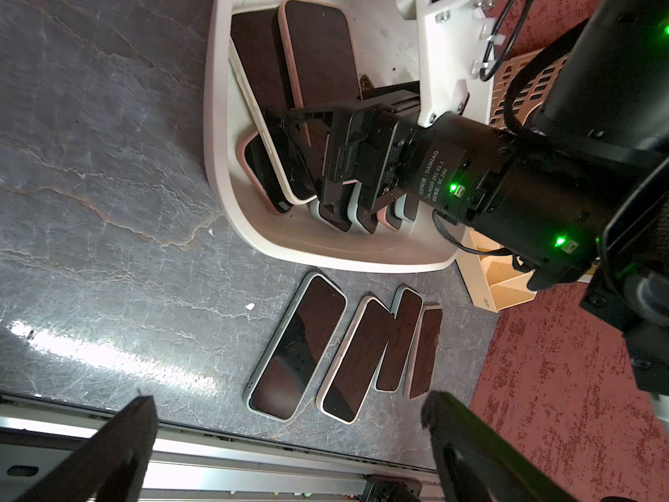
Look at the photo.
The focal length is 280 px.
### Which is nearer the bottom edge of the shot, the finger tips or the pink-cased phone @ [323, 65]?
The finger tips are closer to the bottom edge than the pink-cased phone @ [323, 65].

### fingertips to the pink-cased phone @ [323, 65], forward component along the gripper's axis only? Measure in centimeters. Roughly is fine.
Approx. 23 centimeters.

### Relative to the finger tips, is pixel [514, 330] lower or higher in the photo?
In the photo, pixel [514, 330] appears higher than the finger tips.

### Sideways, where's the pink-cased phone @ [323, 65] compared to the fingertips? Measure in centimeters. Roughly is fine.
Probably 3 centimeters right.

